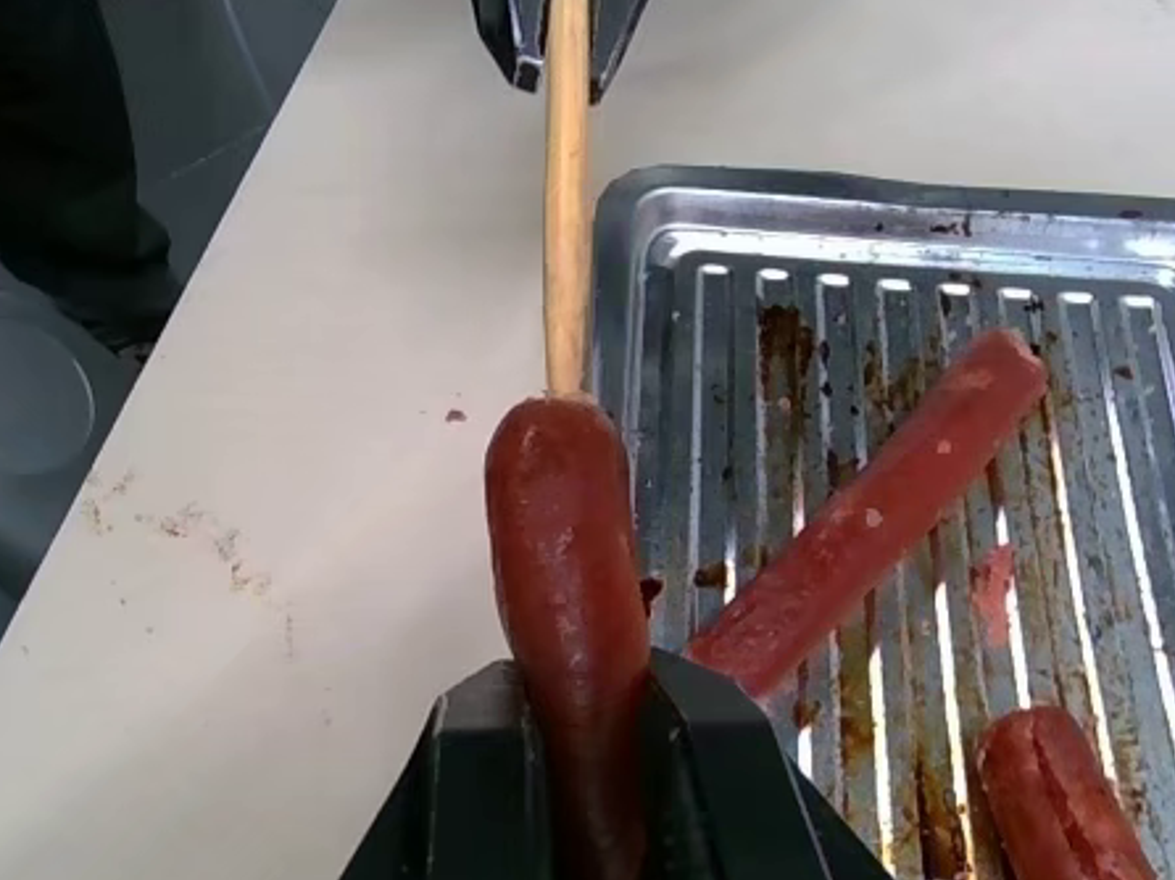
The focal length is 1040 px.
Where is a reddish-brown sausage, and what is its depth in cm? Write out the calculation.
Pixel: (559, 507)
Edge pixels: (524, 686), (647, 670)
Apparent span = sqrt((647 - 524)^2 + (686 - 670)^2) = 124 px
Actual span ≈ 1.0 cm
Depth = focal length * actual span / apparent span = 1040 * 1.0 / 124 = 8.4 cm
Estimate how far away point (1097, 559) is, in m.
0.186
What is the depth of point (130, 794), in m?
0.169
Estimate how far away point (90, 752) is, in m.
0.172
